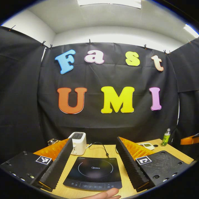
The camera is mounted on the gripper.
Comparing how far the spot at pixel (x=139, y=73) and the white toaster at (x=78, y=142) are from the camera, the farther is the spot at pixel (x=139, y=73).
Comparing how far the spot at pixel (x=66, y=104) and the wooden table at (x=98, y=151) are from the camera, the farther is the spot at pixel (x=66, y=104).
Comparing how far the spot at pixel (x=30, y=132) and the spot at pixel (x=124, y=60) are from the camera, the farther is the spot at pixel (x=124, y=60).
